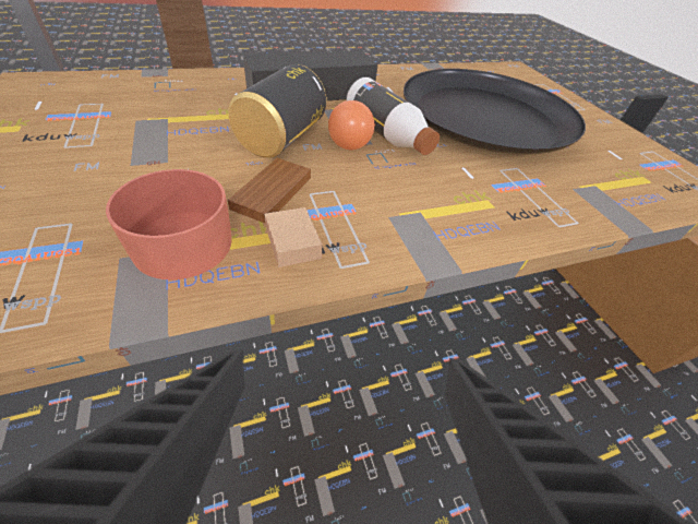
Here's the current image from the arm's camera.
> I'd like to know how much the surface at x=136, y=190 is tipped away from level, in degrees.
89
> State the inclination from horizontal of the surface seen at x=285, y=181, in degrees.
0
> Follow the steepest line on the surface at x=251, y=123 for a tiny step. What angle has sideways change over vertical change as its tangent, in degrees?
0
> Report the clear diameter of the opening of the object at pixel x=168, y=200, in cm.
8.2
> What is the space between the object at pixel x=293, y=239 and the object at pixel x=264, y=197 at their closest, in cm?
0.6
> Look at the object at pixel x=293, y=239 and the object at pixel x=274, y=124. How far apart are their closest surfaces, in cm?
10.3
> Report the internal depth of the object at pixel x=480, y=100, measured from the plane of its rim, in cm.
2.2
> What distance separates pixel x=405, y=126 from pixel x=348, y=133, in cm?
7.2
